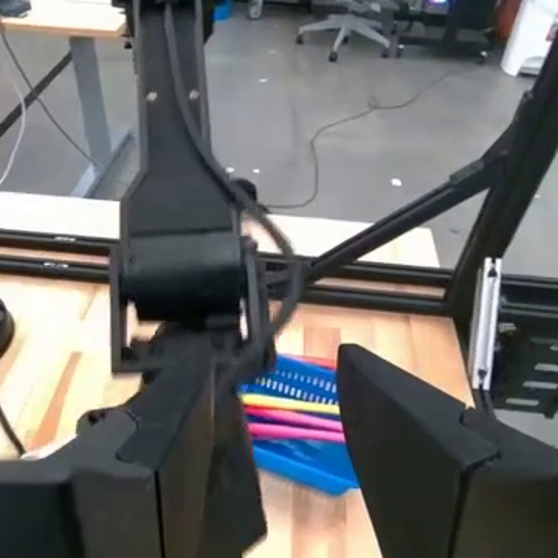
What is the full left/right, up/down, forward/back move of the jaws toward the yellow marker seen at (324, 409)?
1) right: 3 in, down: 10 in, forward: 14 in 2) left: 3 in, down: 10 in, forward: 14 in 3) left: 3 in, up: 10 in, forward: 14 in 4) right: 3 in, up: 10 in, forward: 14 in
1
